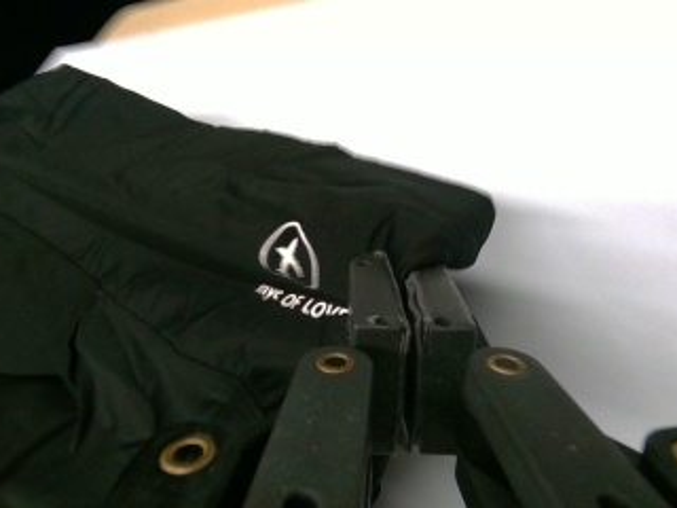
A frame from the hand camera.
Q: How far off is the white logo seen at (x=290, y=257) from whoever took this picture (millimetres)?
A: 168
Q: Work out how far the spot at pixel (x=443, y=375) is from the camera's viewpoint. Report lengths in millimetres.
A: 76
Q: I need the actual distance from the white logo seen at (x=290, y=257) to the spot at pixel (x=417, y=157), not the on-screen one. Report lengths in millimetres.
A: 82
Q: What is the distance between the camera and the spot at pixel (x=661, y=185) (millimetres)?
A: 151
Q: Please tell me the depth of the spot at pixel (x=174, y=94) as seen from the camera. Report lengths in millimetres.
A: 372
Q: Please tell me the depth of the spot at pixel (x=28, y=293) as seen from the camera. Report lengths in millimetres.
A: 221
